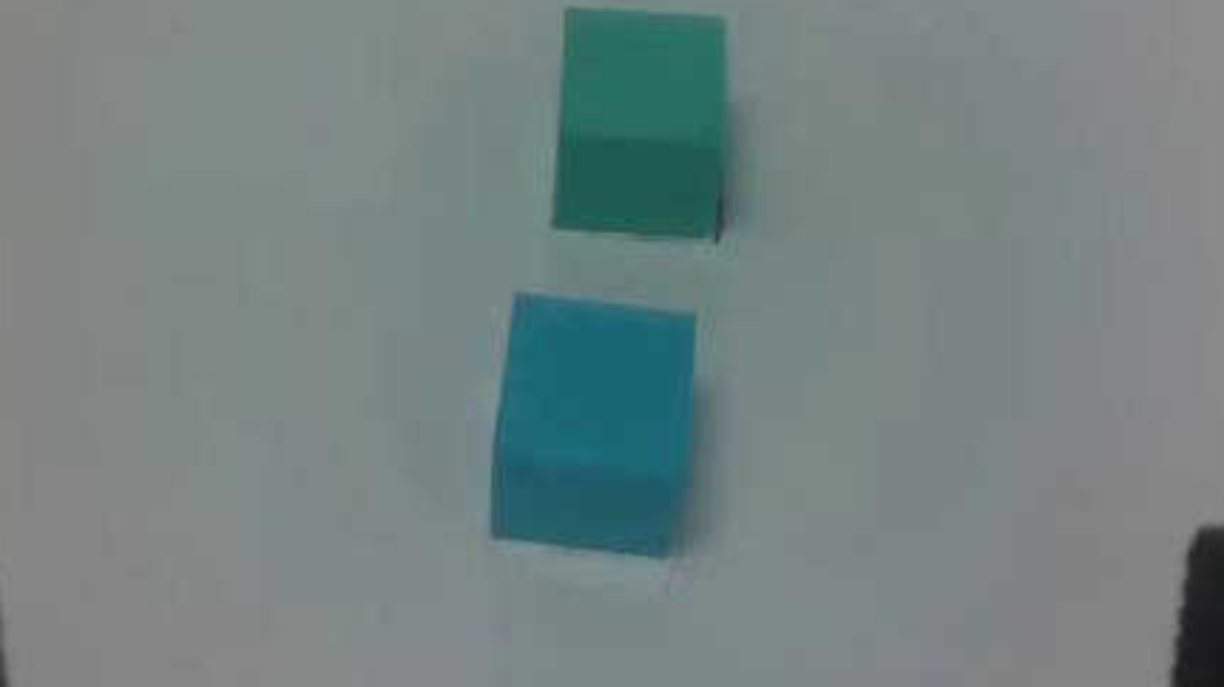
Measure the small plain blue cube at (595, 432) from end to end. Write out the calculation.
Actual span ≈ 5.3 cm
Opposite edges: (581, 546), (611, 303)
Apparent span = √((611 − 581)² + (546 − 303)²) = 245 px
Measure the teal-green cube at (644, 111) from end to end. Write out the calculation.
Actual span ≈ 5.4 cm
Opposite edges: (636, 233), (651, 15)
Apparent span = √((651 − 636)² + (233 − 15)²) = 219 px
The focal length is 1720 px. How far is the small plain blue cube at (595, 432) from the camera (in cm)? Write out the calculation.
Depth = focal length × actual span ÷ apparent span = 1720 × 5.3 ÷ 245 = 37.2 cm
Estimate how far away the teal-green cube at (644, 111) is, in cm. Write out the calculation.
Depth = focal length × actual span ÷ apparent span = 1720 × 5.4 ÷ 219 = 42.4 cm
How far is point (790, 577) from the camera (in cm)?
37.8
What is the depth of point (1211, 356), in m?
0.419
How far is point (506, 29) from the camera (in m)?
0.476
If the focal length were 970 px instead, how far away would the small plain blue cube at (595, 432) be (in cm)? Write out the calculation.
Depth = focal length × actual span ÷ apparent span = 970 × 5.3 ÷ 245 = 21.0 cm
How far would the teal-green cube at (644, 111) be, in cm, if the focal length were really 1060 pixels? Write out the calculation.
Depth = focal length × actual span ÷ apparent span = 1060 × 5.4 ÷ 219 = 26.1 cm
